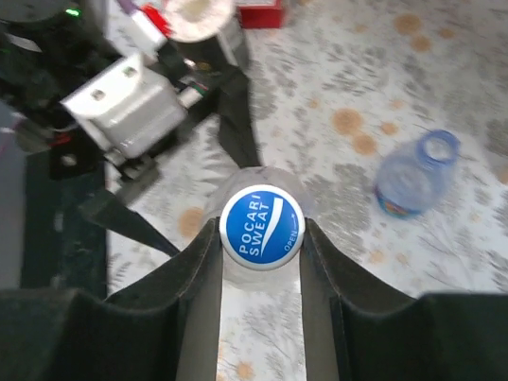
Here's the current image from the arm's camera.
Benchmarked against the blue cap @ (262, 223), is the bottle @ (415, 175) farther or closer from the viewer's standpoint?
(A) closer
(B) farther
(B)
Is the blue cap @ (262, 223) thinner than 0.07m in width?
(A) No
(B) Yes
(B)
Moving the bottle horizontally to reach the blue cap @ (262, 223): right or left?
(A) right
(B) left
(B)
